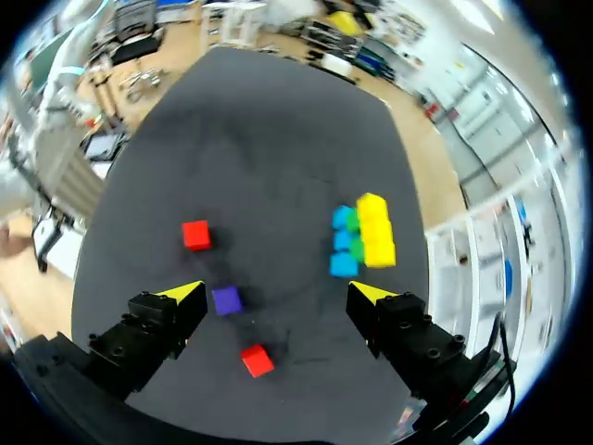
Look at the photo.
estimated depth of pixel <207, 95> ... 0.349 metres.
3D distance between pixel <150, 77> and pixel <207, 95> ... 1.968 metres.
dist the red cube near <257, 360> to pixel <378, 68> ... 3.799 metres.
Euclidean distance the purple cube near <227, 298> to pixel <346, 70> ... 2.402 metres.
